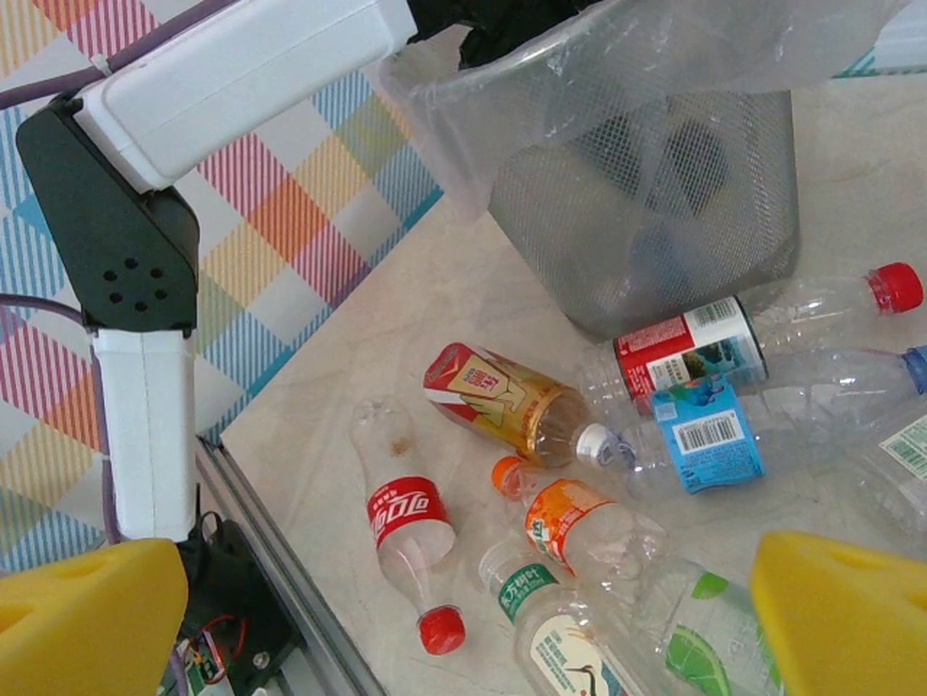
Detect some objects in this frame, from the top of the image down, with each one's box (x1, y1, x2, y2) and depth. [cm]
- clear plastic bottle: [576, 262, 924, 418]; 37.8 cm
- bottle with orange label: [423, 342, 629, 468]; 42.2 cm
- clear plastic bottle: [610, 347, 927, 500]; 33.7 cm
- bottle with red label: [351, 396, 465, 655]; 42.8 cm
- clear plastic bottle: [840, 399, 927, 560]; 28.6 cm
- bottle with orange label: [492, 457, 668, 594]; 34.4 cm
- bottle with green label: [478, 538, 655, 696]; 31.3 cm
- bottle with green label: [630, 557, 787, 696]; 28.5 cm

